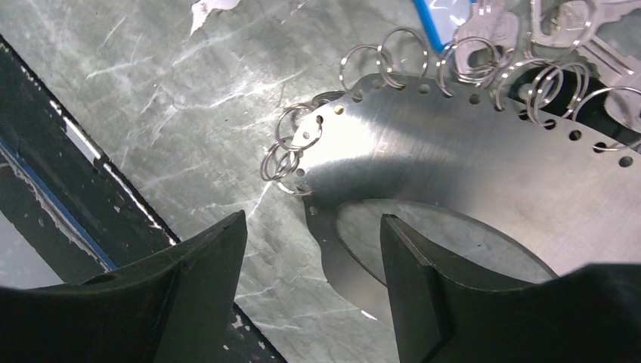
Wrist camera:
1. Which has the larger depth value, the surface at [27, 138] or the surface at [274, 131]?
The surface at [27, 138].
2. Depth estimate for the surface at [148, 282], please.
About 7.4 centimetres.
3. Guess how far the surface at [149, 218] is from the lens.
About 21.1 centimetres.
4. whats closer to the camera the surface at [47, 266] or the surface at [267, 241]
The surface at [267, 241].
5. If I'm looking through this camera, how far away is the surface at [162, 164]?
About 19.5 centimetres.
